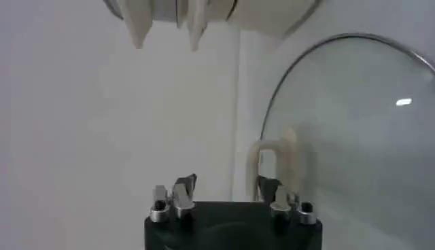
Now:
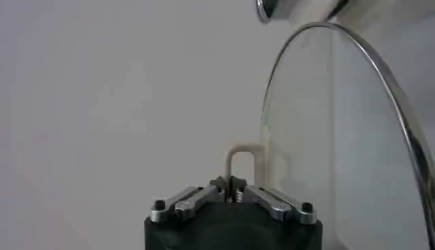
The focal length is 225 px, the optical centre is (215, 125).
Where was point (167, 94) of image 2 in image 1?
[52, 85]
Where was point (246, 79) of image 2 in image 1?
[146, 79]
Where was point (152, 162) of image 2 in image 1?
[24, 162]
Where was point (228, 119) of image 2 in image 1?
[122, 120]
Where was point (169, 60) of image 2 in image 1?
[58, 47]
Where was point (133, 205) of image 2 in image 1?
out of view
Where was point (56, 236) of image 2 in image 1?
out of view
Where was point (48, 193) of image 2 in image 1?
out of view
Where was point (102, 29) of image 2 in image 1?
out of view
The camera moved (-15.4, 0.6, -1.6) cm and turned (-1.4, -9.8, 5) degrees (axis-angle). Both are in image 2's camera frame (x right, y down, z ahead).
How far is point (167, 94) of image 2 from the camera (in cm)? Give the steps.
Match in image 1: (52, 85)
Lens distortion: small
Without the rotation = (52, 85) rotated by (1.4, 9.8, -5) degrees = (101, 95)
Disparity in x = 101 - 167 = -66 px
Pixels from centre = 101 - 215 = -114 px
Depth = (focal length · move right - pixels from centre · move ahead) / disparity = (225 · (-15.4) - (-114) · (-1.6)) / (-66) = (-3465 - 182.4) / (-66) = -3647.4 / (-66) = 55.3 cm
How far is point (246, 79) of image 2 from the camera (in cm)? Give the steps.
Match in image 1: (146, 79)
Lens distortion: small
Without the rotation = (146, 79) rotated by (1.4, 9.8, -5) degrees = (182, 79)
Disparity in x = 182 - 246 = -64 px
Pixels from centre = 182 - 215 = -33 px
Depth = (focal length · move right - pixels from centre · move ahead) / disparity = (225 · (-15.4) - (-33) · (-1.6)) / (-64) = (-3465 - 52.8) / (-64) = -3517.8 / (-64) = 55.0 cm
